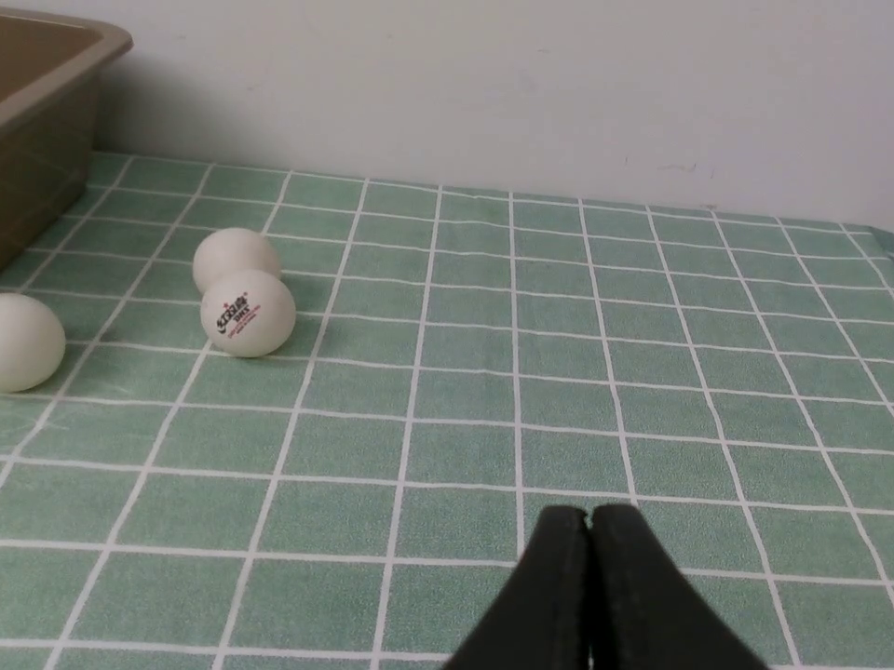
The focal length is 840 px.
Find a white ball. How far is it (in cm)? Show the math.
Position in the image: (7, 328)
Endpoints: (6, 293), (6, 392)
Size in pixels = 392 - 293 = 99 px
Real size: about 3.9 cm
Distance = focal length * real size / size in pixels = 840 * 3.9 / 99 = 33.1 cm
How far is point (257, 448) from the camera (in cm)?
33.8
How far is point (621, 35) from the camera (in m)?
0.52
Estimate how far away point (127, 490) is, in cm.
31.1
